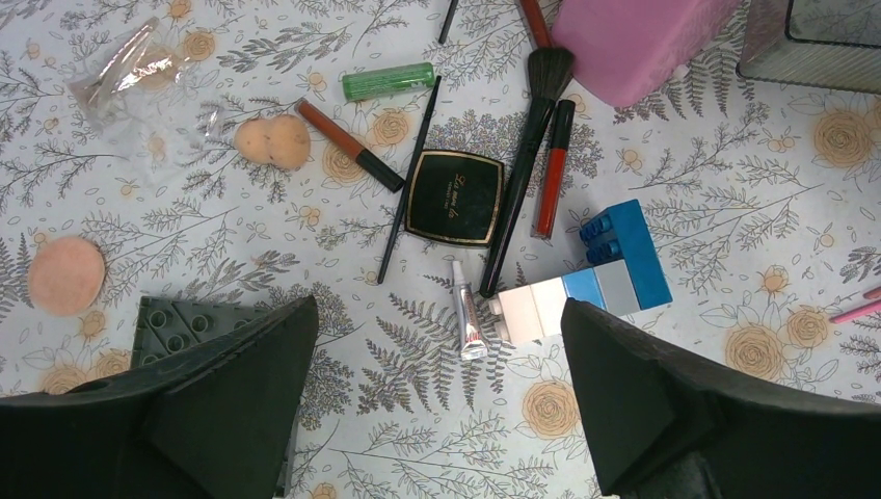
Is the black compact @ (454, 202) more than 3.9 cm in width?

yep

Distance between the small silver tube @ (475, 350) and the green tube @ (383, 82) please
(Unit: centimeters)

20.8 cm

